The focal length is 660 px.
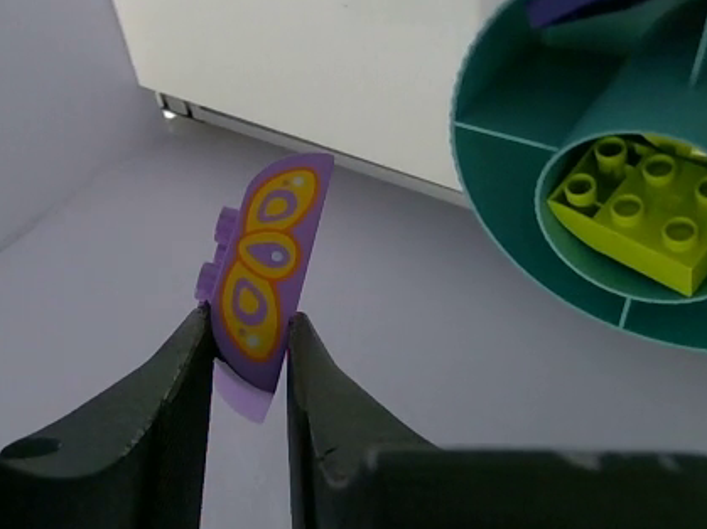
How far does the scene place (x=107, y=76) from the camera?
48.9 centimetres

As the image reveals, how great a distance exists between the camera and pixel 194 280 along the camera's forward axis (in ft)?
1.43

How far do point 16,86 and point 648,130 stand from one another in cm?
40.2

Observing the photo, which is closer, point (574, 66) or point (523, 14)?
point (523, 14)

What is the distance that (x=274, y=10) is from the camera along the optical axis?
394 mm

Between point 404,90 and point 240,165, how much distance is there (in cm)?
18.3

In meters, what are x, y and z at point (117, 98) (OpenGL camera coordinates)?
(-0.188, 0.132, -0.504)

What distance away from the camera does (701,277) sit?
0.21m

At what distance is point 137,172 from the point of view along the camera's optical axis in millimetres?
525

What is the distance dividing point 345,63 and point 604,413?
238mm

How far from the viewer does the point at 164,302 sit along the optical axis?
424mm

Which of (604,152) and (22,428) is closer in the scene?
(604,152)

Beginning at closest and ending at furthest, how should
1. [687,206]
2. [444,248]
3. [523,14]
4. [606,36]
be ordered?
[687,206], [523,14], [606,36], [444,248]

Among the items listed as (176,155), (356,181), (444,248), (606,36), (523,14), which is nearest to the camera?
(523,14)

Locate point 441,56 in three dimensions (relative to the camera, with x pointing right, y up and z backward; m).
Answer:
(0.046, 0.110, -0.352)

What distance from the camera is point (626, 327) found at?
269 millimetres

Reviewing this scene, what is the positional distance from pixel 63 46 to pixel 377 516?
1.615 ft

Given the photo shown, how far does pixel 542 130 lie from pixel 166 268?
11.36 inches

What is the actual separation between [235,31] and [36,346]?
24.3cm

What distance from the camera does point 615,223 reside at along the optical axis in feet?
0.70

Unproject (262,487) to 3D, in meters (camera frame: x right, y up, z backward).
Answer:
(-0.005, -0.011, -0.033)

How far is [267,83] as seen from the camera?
1.446 ft

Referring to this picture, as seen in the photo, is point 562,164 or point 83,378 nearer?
point 562,164
